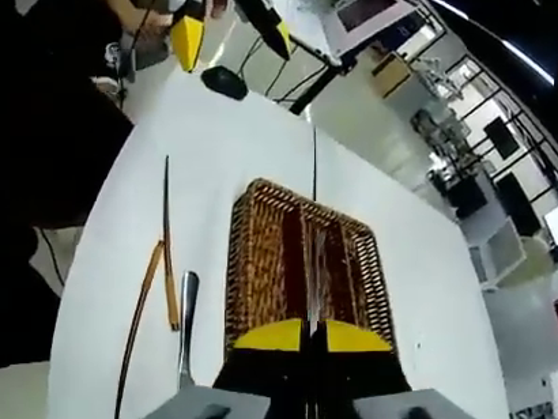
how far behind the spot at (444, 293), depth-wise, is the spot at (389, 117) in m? about 3.31 metres
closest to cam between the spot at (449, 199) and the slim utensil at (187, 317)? the slim utensil at (187, 317)
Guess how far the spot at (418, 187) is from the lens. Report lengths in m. about 3.15 metres
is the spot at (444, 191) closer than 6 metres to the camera yes
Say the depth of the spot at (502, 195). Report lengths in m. about 3.36 metres
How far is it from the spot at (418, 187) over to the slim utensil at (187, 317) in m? about 3.39 metres
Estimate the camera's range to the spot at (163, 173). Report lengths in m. about 0.37 metres
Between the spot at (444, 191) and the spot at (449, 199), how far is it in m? about 0.15 metres
